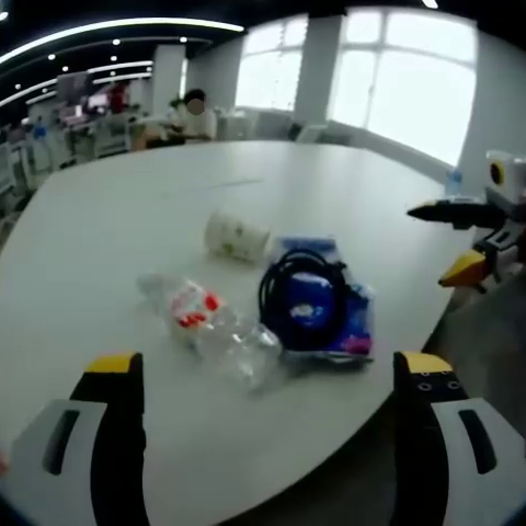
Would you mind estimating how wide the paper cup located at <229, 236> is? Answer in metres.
Just about 0.054 m.
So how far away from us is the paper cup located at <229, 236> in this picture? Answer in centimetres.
32.0 cm or so.
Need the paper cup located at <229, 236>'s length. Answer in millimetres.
I'd say 86 mm.
